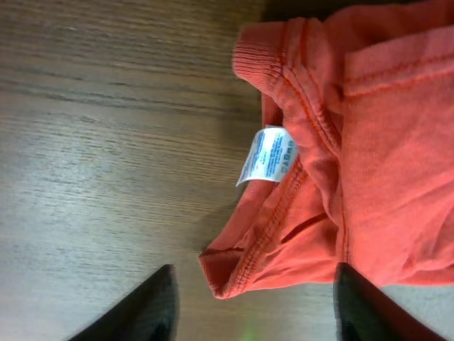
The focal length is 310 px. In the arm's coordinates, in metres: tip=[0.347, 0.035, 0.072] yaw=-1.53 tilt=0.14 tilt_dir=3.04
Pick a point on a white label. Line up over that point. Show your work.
White label: at (272, 152)
Going straight down, the gripper lands at: (259, 156)
Error right in the image ≈ 0.006 m
Error up in the image ≈ 0.004 m
Image right, in the arm's axes = (cos(yaw), sin(yaw)) = (cos(-1.53), sin(-1.53)) = (0.041, -0.999)
Image up, in the arm's axes = (-sin(yaw), cos(yaw)) = (0.999, 0.041)
Move = error right × image right + error up × image up = 0.006 × (0.041, -0.999) + 0.004 × (0.999, 0.041) = (0.004, -0.006) m
Goal = tip + move = (0.347, 0.035) + (0.004, -0.006) = (0.351, 0.029) m
Length of the move = √(0.004² + (-0.006)²) = 0.007 m
Already lined up (within 0.02 m)? 0.007 < 0.02, so yes
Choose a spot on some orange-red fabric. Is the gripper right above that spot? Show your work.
Orange-red fabric: at (410, 90)
Going straight down, the gripper lands at: (259, 156)
Error right in the image ≈ 0.052 m
Error up in the image ≈ 0.046 m
Image right, in the arm's axes = (cos(yaw), sin(yaw)) = (cos(-1.53), sin(-1.53)) = (0.041, -0.999)
Image up, in the arm's axes = (-sin(yaw), cos(yaw)) = (0.999, 0.041)
Move = error right × image right + error up × image up = 0.052 × (0.041, -0.999) + 0.046 × (0.999, 0.041) = (0.048, -0.050) m
Goal = tip + move = (0.347, 0.035) + (0.048, -0.050) = (0.395, -0.015) m
Length of the move = √(0.048² + (-0.050)²) = 0.069 m
Lined up (within 0.02 m)? 0.069 ≥ 0.02, so no
